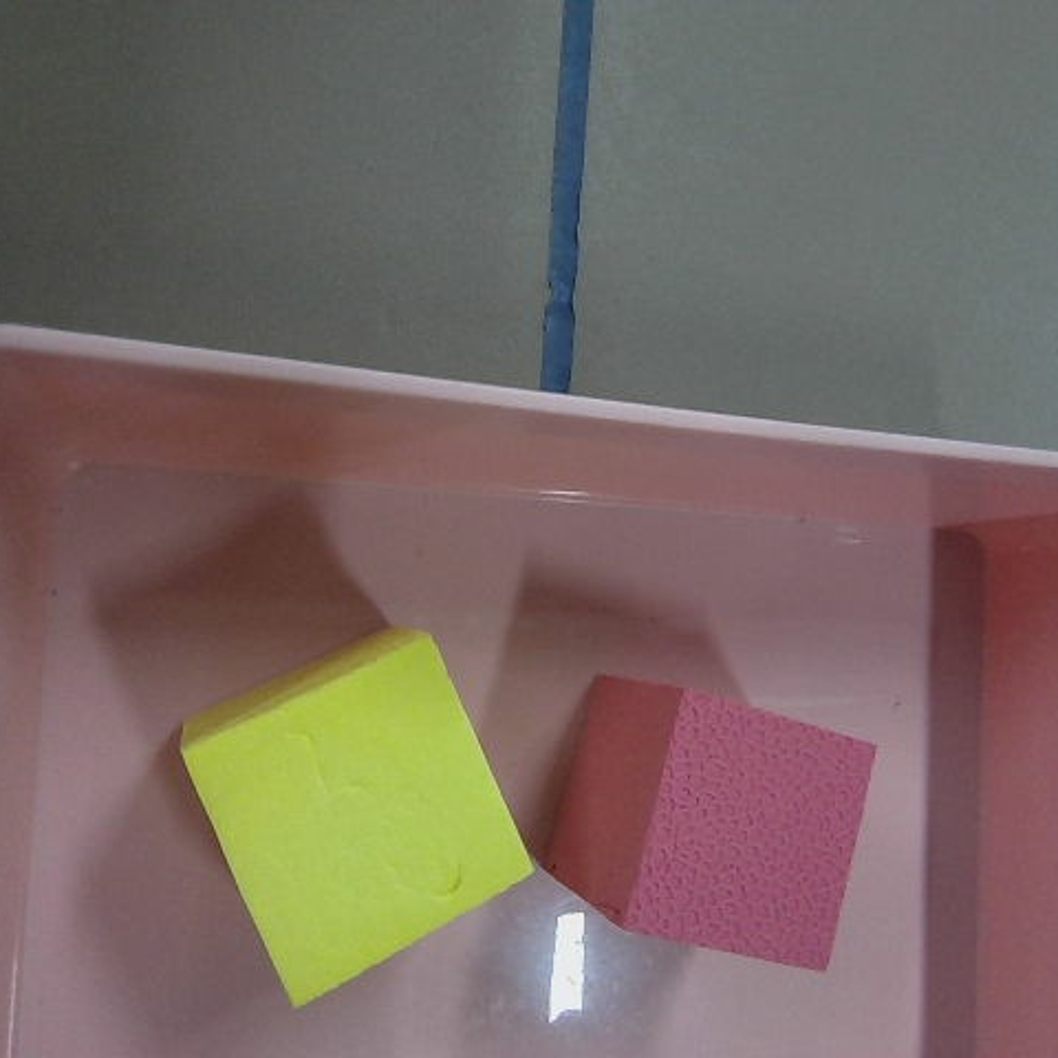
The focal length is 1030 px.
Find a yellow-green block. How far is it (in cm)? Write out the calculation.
Position in the image: (351, 794)
Edges: (232, 867), (481, 755)
Apparent size = sqrt((481 - 232)**2 + (867 - 755)**2) = 273 px
True size ~ 5.9 cm
Depth = focal length * true size / apparent size = 1030 * 5.9 / 273 = 22.3 cm
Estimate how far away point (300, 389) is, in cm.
20.1
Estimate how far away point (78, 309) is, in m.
0.274
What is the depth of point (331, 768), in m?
0.231
